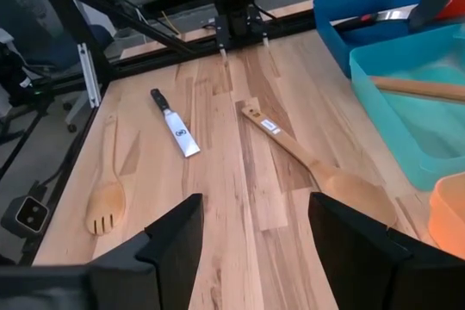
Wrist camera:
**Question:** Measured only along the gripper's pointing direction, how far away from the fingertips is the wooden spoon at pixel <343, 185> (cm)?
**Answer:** 22.3

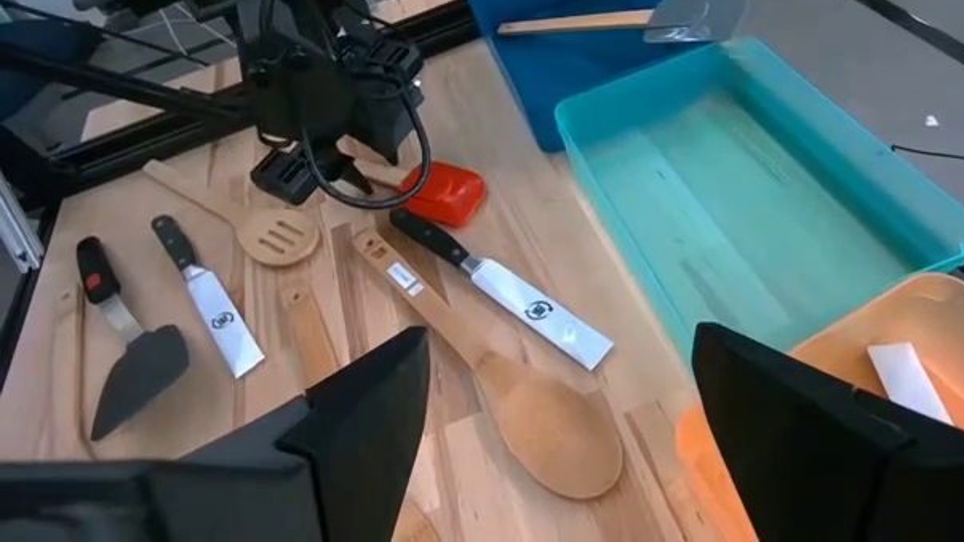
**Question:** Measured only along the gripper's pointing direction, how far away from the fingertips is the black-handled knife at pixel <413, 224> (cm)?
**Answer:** 34.7

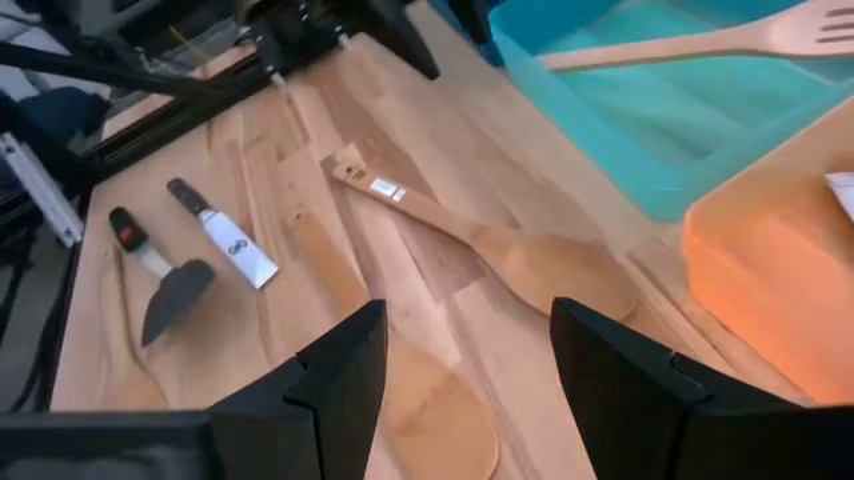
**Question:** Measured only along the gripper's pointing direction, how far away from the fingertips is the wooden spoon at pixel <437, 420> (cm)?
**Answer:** 12.0

